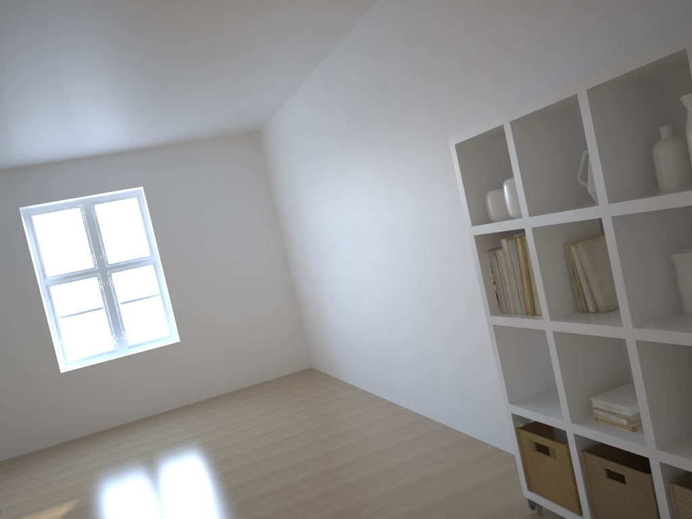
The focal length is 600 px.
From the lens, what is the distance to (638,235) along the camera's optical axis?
1954mm

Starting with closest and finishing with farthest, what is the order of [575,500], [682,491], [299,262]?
[682,491] → [575,500] → [299,262]

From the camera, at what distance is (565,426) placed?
236 cm

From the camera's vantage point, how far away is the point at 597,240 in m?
2.28

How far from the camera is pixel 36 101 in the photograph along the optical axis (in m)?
4.11

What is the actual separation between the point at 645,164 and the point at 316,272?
428 centimetres

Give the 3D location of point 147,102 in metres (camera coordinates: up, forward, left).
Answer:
(1.31, 4.73, 1.56)

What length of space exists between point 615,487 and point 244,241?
5.18 m

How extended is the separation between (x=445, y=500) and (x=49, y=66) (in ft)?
10.9

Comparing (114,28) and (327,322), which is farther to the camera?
(327,322)

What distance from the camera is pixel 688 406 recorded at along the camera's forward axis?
2.01 metres

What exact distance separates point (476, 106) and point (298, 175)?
3.07m

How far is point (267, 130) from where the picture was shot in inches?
255

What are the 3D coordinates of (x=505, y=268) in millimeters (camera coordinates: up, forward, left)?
(2, 2578, -688)

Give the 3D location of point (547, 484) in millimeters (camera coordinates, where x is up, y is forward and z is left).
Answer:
(-930, 2582, -869)

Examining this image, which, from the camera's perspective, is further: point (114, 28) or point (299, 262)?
point (299, 262)

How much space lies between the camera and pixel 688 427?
2.01 meters

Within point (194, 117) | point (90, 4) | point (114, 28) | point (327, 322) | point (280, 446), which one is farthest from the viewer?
point (327, 322)

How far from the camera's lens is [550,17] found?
243 cm

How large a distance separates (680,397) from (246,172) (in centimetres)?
551

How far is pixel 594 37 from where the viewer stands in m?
2.25

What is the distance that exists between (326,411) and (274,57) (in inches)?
113

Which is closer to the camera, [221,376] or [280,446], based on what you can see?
[280,446]
